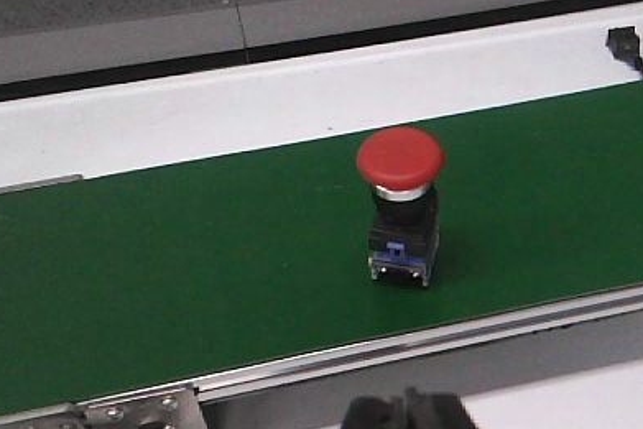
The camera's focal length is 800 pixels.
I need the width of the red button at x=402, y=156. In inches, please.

1.4 inches

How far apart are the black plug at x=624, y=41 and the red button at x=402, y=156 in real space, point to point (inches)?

13.6 inches

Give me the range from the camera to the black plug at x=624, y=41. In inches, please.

24.4 inches

